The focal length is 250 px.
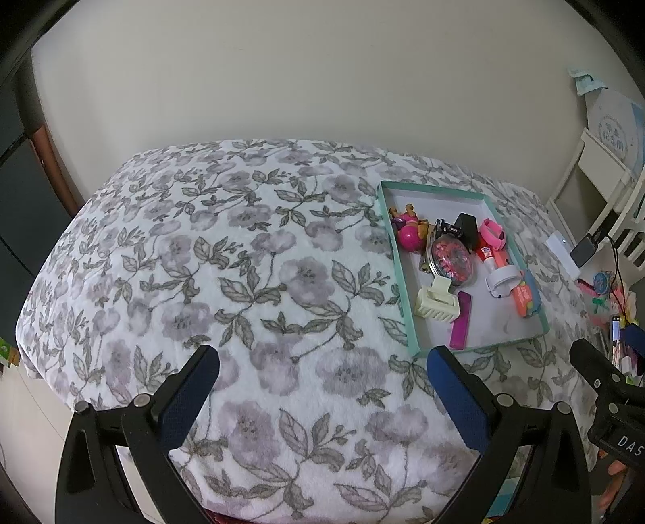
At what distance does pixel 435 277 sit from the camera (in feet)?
0.92

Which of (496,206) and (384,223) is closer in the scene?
(384,223)

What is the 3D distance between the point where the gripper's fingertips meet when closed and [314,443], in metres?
0.15

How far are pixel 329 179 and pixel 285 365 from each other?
0.33 metres

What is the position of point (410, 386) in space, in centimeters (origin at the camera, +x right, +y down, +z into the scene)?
(9.8, 12.0, 24.0)

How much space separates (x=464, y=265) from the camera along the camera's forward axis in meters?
0.29

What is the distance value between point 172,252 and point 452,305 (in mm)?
410

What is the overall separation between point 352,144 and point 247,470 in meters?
0.63

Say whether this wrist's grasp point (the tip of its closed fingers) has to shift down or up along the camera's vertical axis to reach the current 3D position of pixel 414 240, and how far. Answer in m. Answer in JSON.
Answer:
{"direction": "up", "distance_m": 0.084}

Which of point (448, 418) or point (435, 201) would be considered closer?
point (448, 418)

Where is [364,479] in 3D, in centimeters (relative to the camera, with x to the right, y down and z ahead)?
(4.4, 20.3, 18.4)

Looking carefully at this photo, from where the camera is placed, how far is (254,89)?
457mm

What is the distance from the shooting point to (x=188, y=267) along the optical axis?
324 mm

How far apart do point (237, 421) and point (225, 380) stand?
0.05m

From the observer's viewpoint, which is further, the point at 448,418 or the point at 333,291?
the point at 333,291

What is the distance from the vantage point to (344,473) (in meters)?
0.19

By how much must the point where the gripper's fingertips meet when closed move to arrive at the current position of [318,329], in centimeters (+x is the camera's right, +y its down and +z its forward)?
(-0.2, 2.6, 14.7)

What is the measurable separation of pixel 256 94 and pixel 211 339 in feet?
1.83

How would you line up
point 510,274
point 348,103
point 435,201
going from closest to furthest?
point 510,274
point 435,201
point 348,103

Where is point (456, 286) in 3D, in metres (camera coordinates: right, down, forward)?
(0.188, 0.014, 0.308)

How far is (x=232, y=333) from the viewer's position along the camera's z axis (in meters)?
0.27

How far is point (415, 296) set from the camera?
30.0cm

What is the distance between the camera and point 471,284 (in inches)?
12.18

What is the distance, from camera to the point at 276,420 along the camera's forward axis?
8.69 inches

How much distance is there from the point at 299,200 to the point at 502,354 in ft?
1.28

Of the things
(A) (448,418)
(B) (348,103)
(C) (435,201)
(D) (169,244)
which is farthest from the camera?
(B) (348,103)

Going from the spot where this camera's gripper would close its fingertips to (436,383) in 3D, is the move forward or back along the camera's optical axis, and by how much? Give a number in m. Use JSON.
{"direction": "back", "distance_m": 0.034}
